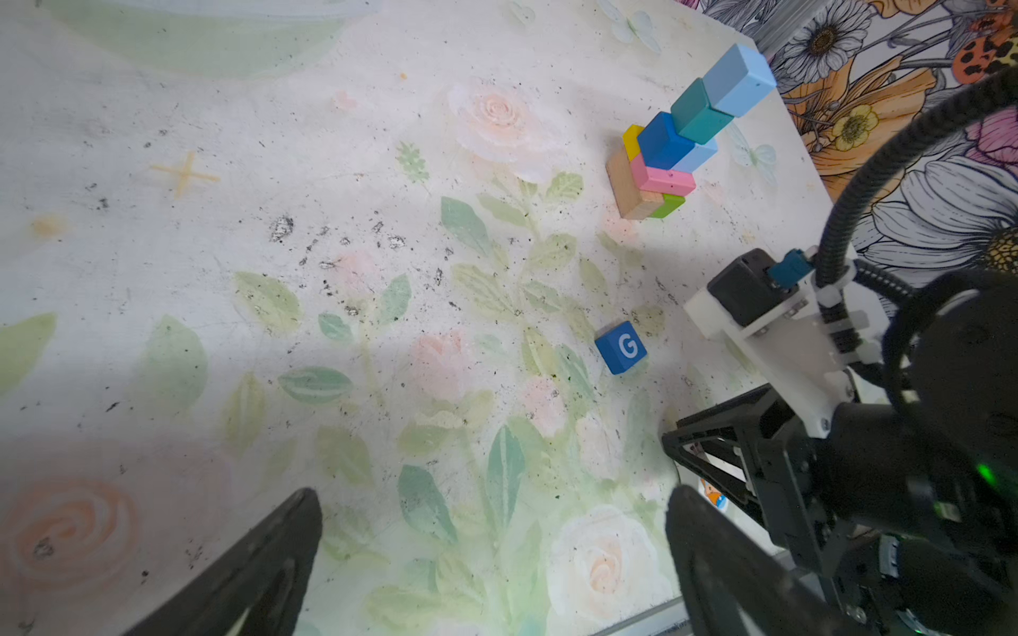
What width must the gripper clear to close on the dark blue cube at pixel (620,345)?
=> 3.3 cm
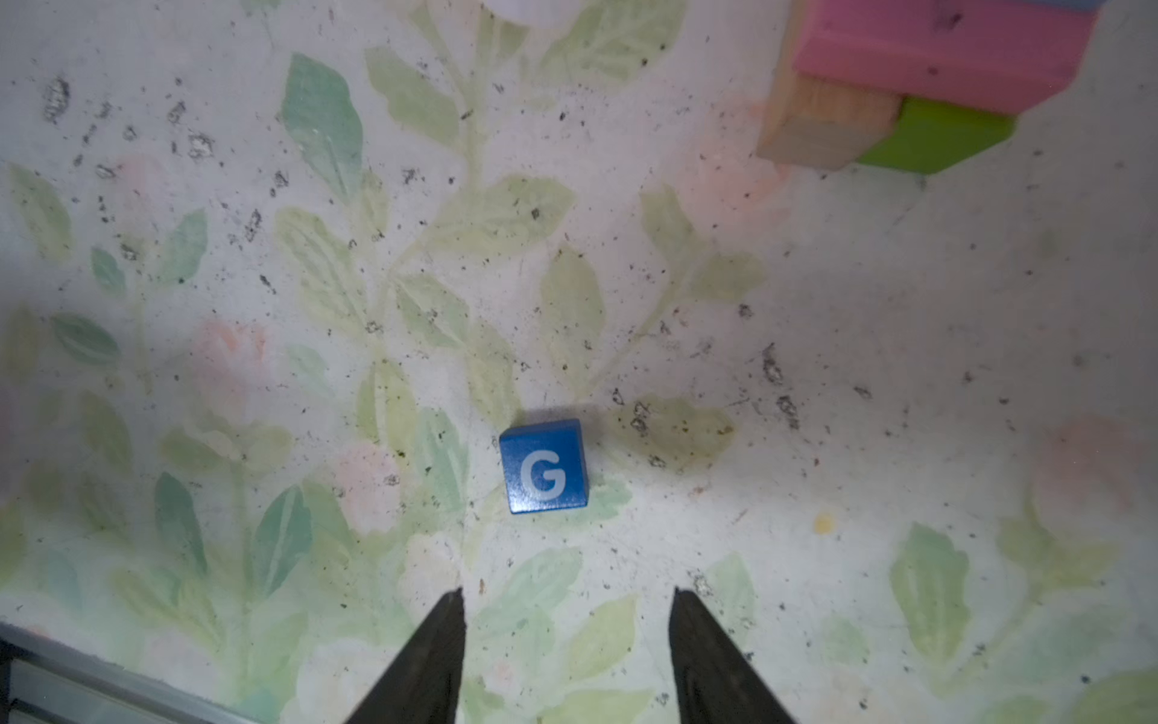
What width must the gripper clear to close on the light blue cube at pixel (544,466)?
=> 3.0 cm
